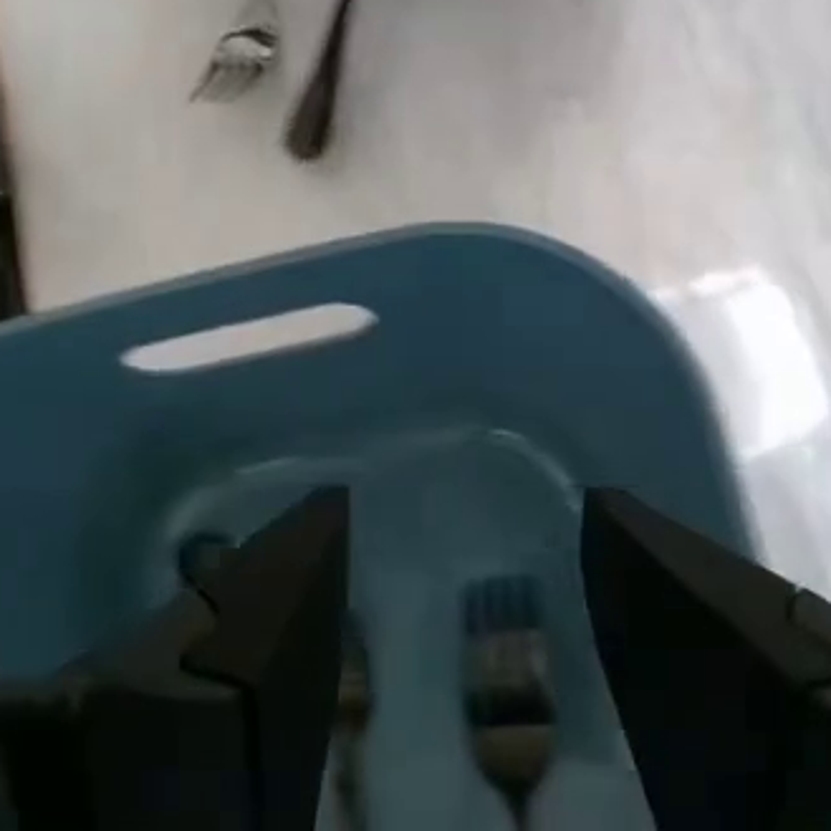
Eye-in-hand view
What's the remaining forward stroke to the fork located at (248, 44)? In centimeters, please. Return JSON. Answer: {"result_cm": 24.8}
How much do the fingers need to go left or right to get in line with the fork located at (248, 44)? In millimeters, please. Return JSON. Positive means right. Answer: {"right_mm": -65}
